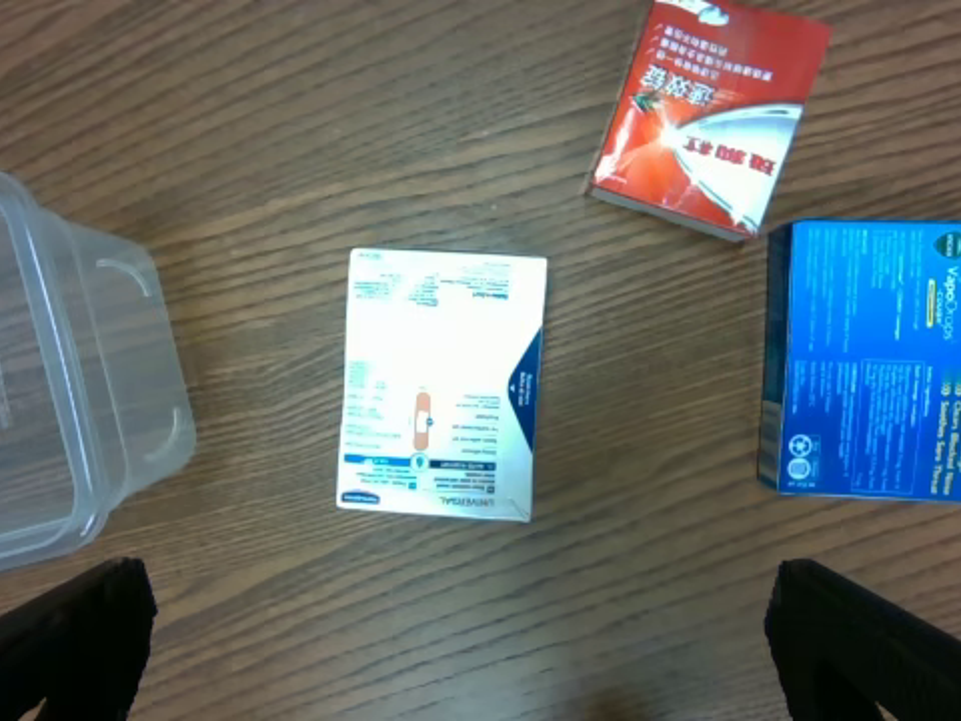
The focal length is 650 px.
**Question:** If the camera had to dodge the container at column 5, row 419, which way should it dodge, right or left?
**Answer:** Right

**Question:** Which side of the image centre has room free of the container at column 5, row 419, left or right?
**Answer:** Right

